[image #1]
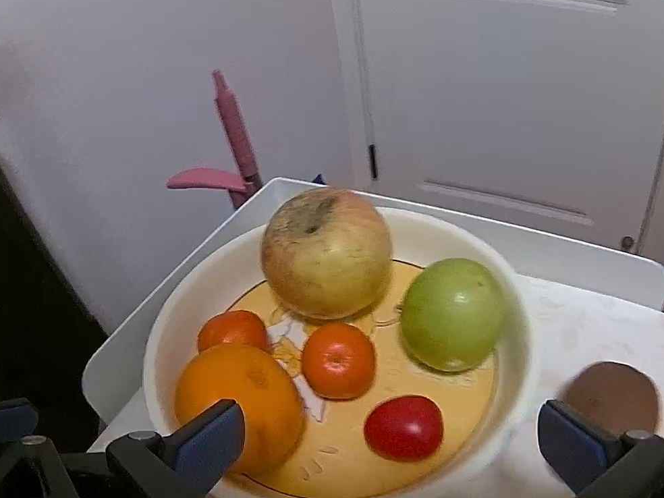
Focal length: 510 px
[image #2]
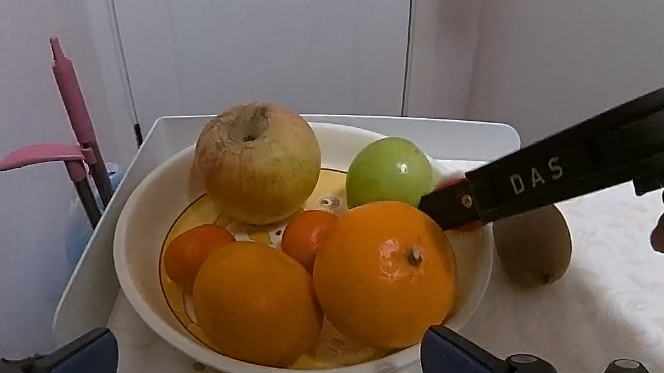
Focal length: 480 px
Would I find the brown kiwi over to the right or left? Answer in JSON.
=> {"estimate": "right"}
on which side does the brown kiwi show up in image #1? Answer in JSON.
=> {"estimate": "right"}
